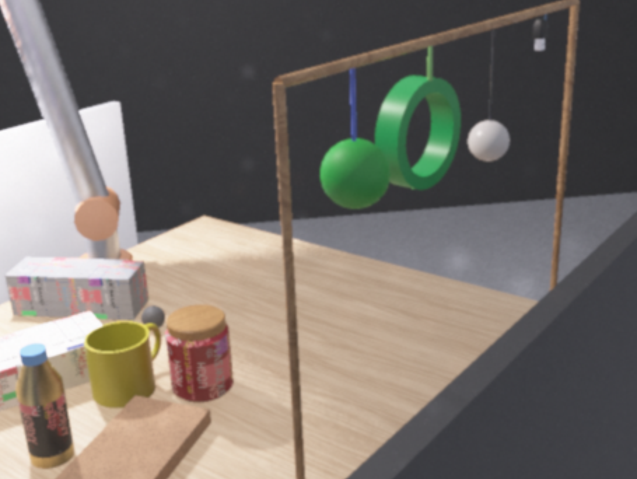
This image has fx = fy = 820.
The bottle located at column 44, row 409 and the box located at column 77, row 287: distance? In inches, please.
distance from the bottle located at column 44, row 409 to the box located at column 77, row 287 is roughly 14.9 inches

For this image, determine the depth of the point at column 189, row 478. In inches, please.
The distance from the camera to the point at column 189, row 478 is 35.9 inches.

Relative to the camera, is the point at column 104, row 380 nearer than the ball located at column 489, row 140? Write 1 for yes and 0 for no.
0

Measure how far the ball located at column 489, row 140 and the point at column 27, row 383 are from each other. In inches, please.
The estimated distance from the point at column 27, row 383 to the ball located at column 489, row 140 is 22.0 inches.

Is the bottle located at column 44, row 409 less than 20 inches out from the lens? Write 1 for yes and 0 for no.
0

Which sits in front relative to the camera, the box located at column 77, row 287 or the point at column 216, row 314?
Looking at the box located at column 77, row 287 and the point at column 216, row 314, the camera sits closer to the point at column 216, row 314.

